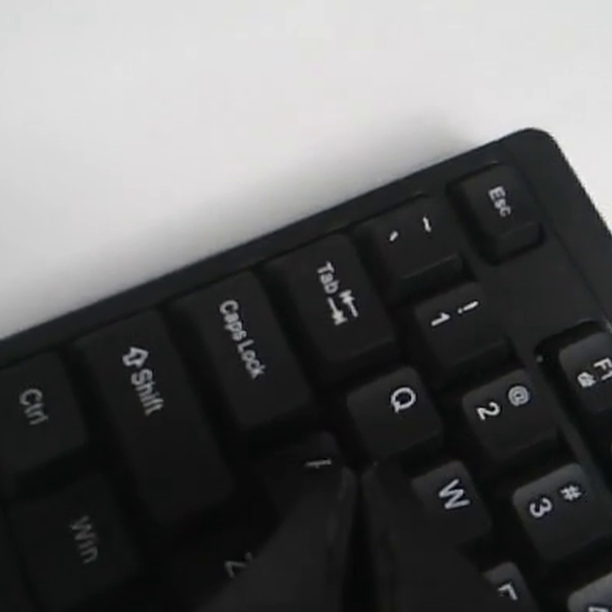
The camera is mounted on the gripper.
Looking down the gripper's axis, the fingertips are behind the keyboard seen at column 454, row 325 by 36 mm.
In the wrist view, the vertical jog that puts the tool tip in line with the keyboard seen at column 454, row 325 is 27 mm up.
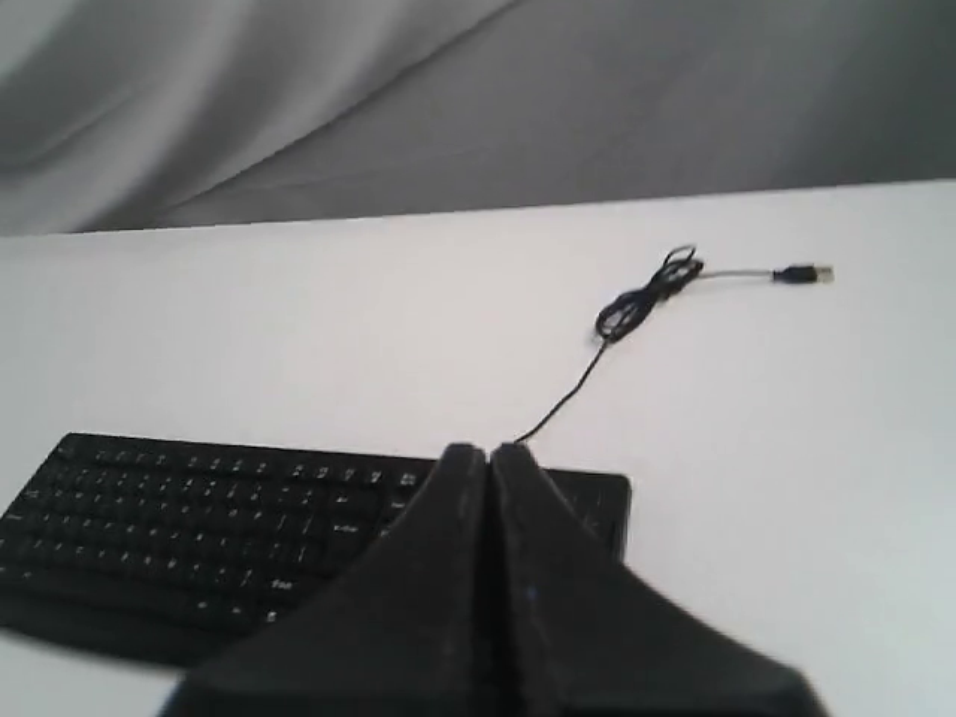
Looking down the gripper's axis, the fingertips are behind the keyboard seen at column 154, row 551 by 283 mm.
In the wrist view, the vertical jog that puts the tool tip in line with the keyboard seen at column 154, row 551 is 214 mm down.
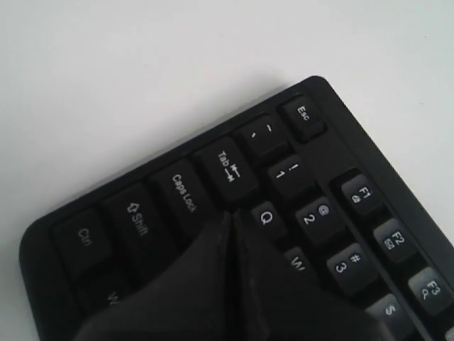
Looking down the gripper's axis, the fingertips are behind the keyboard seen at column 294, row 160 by 25 mm.
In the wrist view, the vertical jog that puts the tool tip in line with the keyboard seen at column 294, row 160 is 25 mm up.
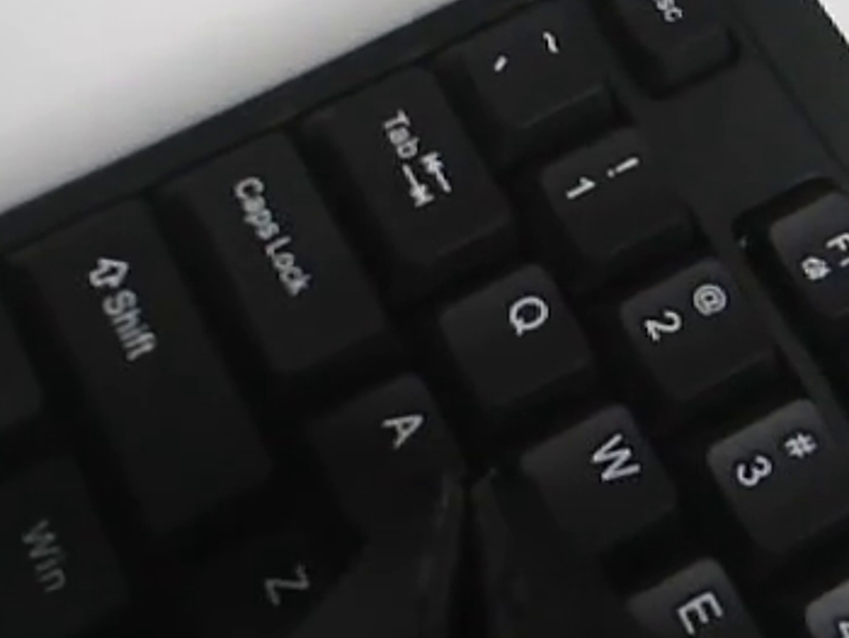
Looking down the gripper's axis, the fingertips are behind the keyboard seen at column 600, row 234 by 34 mm.
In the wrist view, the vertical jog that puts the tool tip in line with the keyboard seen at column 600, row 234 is 31 mm up.
